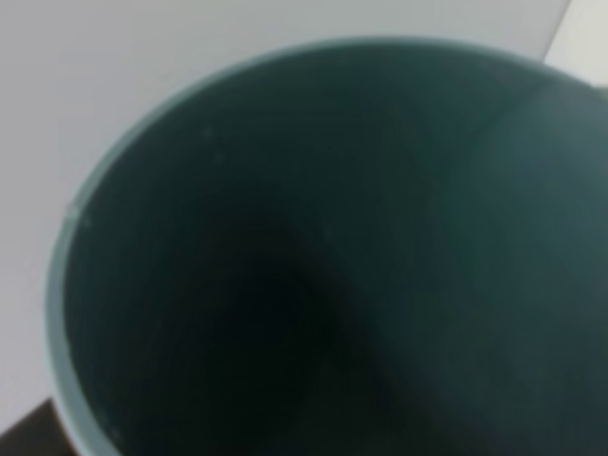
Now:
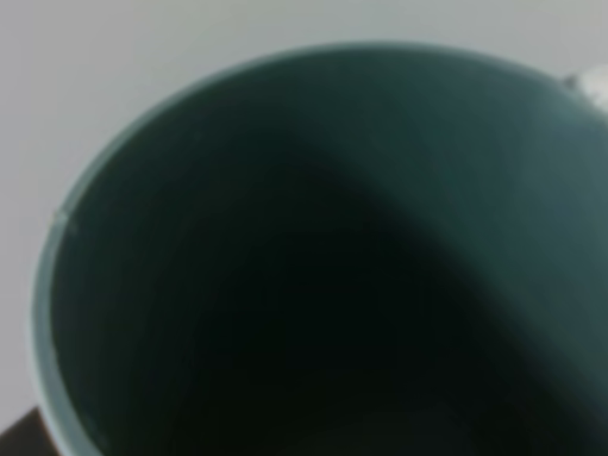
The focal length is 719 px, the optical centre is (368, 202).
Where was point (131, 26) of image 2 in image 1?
out of view
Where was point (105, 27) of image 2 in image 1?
out of view
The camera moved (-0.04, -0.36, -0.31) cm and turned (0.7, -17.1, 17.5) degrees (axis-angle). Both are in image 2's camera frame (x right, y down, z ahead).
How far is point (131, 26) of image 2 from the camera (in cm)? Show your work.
In image 1: out of view, so can't triangulate
Estimated depth ≈ 32.8 cm
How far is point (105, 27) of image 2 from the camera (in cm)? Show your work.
In image 1: out of view, so can't triangulate
Estimated depth ≈ 32.7 cm
